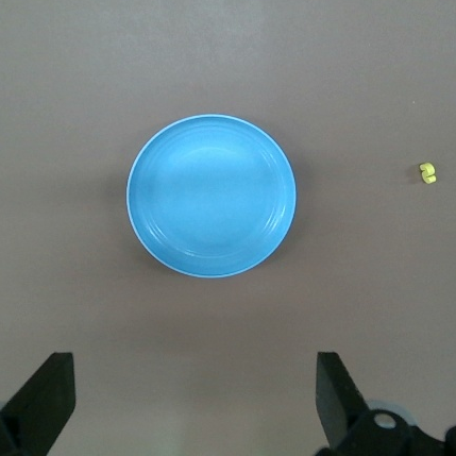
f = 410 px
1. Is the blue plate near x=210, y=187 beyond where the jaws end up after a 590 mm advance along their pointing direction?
No.
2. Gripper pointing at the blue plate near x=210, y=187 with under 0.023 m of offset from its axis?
No.
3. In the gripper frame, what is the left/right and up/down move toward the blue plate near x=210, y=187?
4 mm to the left; 54 mm up.
